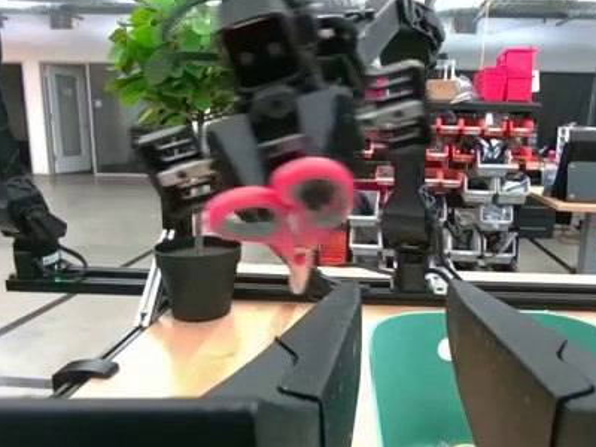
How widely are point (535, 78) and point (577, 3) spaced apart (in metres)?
3.226

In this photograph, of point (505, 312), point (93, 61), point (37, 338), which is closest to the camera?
point (505, 312)

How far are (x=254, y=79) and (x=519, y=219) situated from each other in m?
2.332

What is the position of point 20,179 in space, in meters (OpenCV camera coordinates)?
(-0.420, -0.067, 0.784)

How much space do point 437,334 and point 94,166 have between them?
19.047ft

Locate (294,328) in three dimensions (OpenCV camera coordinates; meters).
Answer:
(0.000, 0.017, 0.081)

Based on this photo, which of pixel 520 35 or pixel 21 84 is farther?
pixel 21 84

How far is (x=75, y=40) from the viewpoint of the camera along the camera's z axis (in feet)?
17.305

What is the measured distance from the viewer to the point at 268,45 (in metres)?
0.290

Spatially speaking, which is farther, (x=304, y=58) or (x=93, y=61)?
(x=93, y=61)

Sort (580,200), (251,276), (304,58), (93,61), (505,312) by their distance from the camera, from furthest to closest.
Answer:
1. (93,61)
2. (580,200)
3. (251,276)
4. (304,58)
5. (505,312)

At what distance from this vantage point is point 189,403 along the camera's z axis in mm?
37

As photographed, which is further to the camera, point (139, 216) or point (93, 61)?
point (93, 61)

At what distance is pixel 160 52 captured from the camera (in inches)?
21.41

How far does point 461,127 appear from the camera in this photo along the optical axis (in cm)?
220.8

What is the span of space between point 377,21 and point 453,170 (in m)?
1.878

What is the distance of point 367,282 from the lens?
0.782m

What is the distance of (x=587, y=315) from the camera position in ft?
2.168

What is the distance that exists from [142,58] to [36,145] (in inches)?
223.13

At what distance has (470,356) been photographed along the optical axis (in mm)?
85

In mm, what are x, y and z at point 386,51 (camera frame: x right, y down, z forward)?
(119, -229, 627)

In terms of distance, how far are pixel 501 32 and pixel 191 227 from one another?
4904mm

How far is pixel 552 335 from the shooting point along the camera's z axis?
0.072 metres
